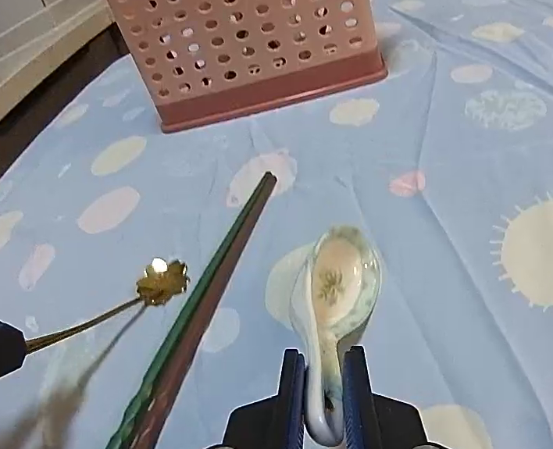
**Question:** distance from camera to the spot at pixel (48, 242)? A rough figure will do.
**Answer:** 31 cm.

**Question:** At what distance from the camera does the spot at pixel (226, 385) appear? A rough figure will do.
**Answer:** 18 cm.

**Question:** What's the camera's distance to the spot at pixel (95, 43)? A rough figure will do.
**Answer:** 84 cm.

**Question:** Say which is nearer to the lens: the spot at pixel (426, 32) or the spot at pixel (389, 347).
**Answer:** The spot at pixel (389, 347).

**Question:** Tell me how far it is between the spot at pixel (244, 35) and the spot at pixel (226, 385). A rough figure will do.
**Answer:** 24 cm.

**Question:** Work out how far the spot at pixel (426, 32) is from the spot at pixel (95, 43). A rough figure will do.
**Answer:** 69 cm.

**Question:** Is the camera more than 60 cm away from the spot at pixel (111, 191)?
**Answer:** No.

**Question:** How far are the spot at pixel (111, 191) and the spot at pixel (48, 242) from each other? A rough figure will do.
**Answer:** 6 cm.

